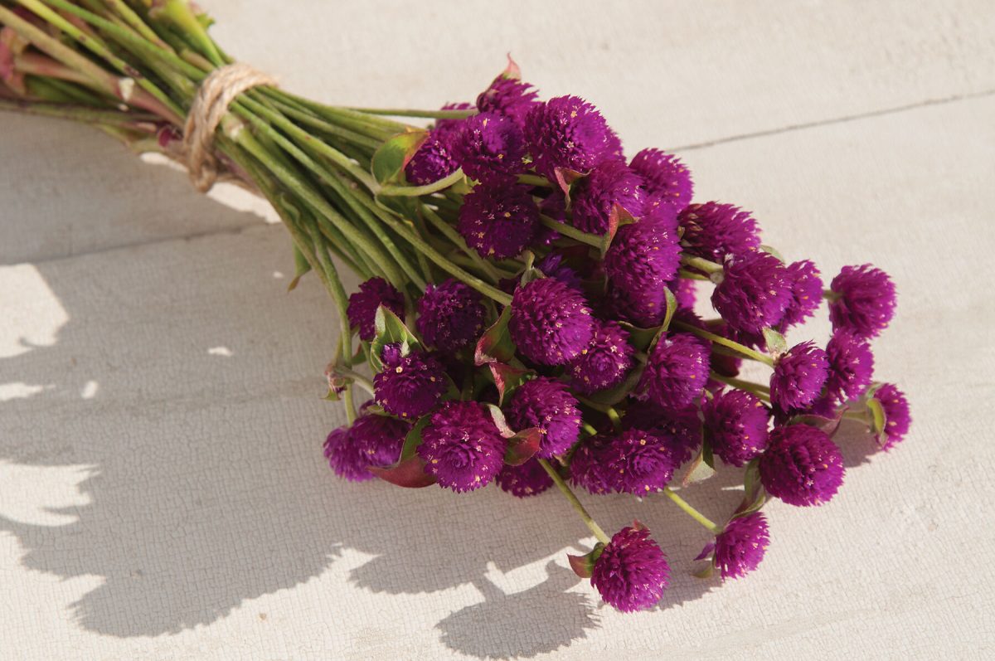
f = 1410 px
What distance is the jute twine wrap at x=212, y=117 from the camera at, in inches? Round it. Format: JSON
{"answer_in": 18}
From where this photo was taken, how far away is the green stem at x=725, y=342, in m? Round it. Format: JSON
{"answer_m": 0.38}
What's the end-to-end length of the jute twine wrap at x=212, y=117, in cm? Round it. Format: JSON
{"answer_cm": 4}
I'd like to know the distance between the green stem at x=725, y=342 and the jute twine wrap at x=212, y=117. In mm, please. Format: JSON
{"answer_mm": 183}
